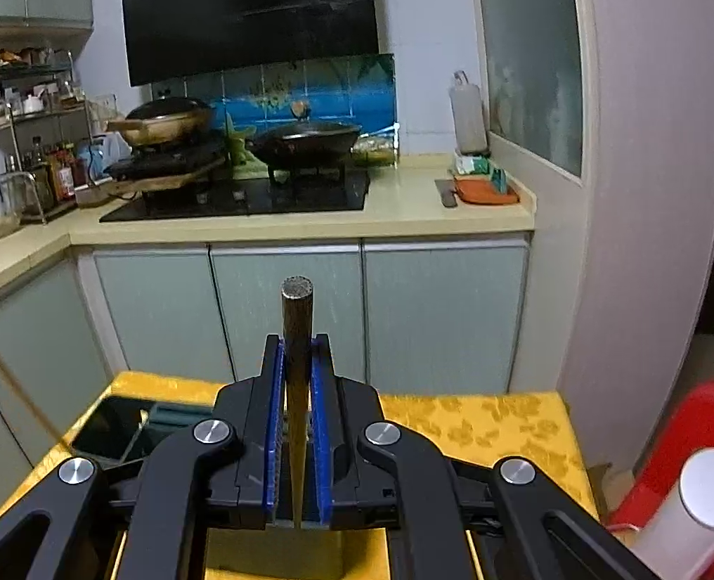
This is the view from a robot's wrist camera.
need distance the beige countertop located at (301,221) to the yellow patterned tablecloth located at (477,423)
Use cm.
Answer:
60.9 centimeters
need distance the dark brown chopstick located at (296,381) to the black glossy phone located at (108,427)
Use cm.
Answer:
30.8 centimeters
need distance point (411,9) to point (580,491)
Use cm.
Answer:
136.2 centimeters
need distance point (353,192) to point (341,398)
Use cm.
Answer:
106.4 centimeters
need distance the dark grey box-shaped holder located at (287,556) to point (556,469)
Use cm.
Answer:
30.8 centimeters
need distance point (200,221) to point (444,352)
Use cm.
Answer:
68.6 centimeters
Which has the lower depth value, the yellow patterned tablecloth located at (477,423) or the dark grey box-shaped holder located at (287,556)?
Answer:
the dark grey box-shaped holder
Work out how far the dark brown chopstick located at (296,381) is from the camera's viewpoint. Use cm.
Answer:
11.7 centimeters
